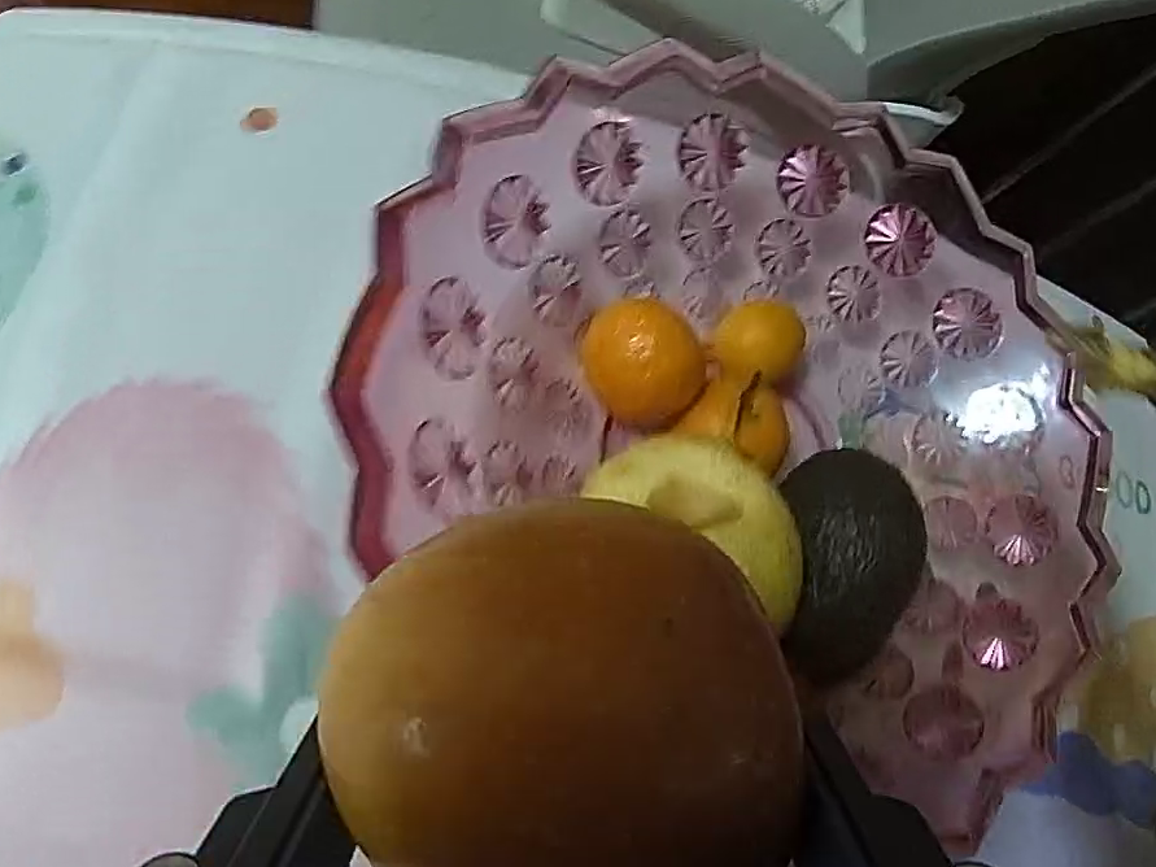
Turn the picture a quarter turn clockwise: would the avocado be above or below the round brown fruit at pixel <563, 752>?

below

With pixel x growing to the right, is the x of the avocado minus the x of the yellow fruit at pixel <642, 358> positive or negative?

positive

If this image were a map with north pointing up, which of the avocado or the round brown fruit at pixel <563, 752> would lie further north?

the avocado

